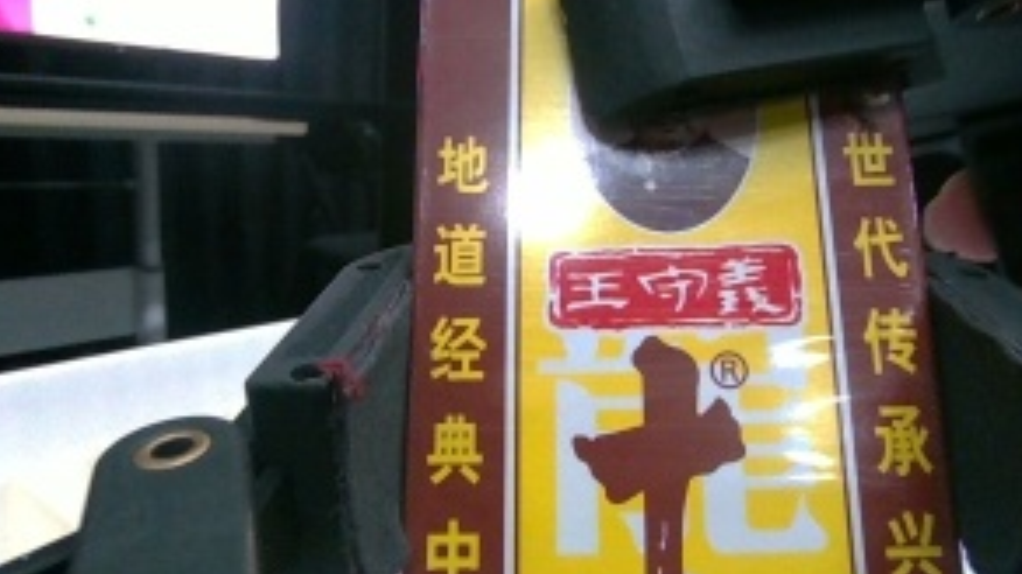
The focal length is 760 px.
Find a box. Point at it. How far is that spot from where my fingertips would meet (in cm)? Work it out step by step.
Where the fingertips would meet: pixel (660, 320), depth ≈ 11.2 cm
Box: pixel (680, 512), depth ≈ 7.0 cm
Ahead = object depth − fingertip depth = 7.0 − 11.2 = -4.2 cm
Right of the fingertips ≈ -0.2 cm
Down from the fingertips ≈ 1.5 cm
Straight-line distance = √(ahead² + right² + down²) = √((-4.2)² + (-0.2)² + 1.5²) = 4.5 cm
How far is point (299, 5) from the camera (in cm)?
188.1
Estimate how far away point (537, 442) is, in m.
0.071
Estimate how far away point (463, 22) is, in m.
0.082
